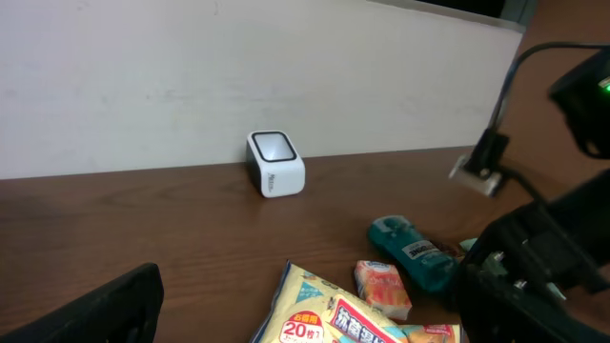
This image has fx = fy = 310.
Pointing the fingers straight at the snack bag @ (318,314) calls for a shift of 1.1 centimetres right and 17.9 centimetres down.
